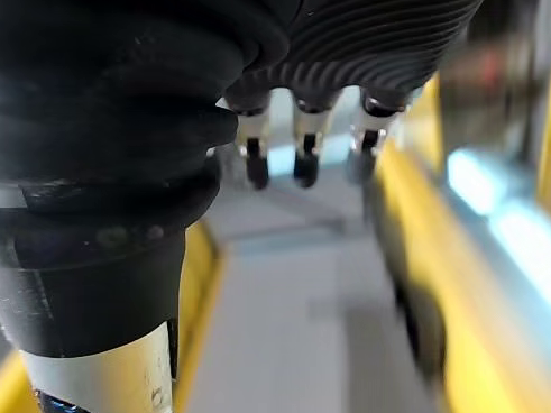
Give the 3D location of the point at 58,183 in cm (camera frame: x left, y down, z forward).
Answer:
(3.3, -0.3, 5.0)

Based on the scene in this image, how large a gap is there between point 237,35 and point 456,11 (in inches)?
1.92

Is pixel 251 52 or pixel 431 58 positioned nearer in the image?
pixel 251 52

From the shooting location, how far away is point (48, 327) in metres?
0.060

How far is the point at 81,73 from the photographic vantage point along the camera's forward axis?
0.046 metres

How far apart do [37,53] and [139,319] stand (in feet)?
0.161

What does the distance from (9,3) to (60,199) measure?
0.089 ft

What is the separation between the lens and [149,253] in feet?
0.205

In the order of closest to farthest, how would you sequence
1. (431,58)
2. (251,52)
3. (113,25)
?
(113,25) < (251,52) < (431,58)

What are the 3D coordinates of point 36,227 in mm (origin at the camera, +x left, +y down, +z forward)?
(37, 3, 51)

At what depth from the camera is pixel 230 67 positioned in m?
0.064

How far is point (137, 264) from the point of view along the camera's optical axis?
0.203 feet

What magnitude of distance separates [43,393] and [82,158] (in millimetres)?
53

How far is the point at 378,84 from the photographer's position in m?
0.100

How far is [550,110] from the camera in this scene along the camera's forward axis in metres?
0.972

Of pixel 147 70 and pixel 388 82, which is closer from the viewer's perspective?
pixel 147 70

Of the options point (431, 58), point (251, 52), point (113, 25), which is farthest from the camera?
point (431, 58)

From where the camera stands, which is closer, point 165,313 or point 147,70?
point 147,70

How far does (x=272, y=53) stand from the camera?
0.067m

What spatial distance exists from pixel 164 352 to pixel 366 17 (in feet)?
0.278

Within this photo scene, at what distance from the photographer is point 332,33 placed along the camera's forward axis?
7.4cm

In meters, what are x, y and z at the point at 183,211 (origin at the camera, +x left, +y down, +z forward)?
(0.017, 0.001, 0.062)

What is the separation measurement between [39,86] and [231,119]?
0.108ft
